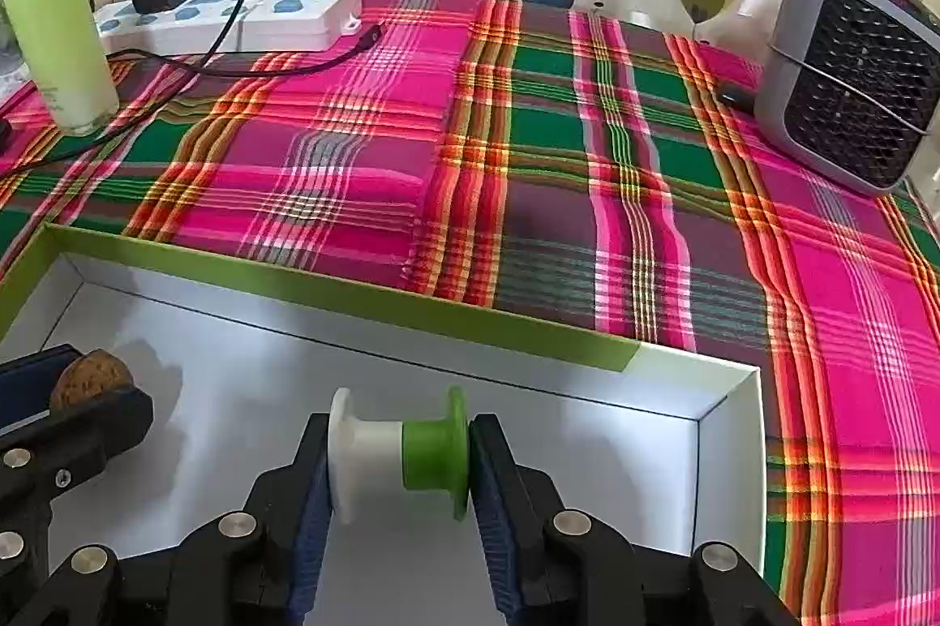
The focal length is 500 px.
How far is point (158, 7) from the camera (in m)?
0.293
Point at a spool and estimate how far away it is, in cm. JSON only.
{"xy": [426, 453], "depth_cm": 10.6}
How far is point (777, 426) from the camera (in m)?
0.133
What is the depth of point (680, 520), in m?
0.118
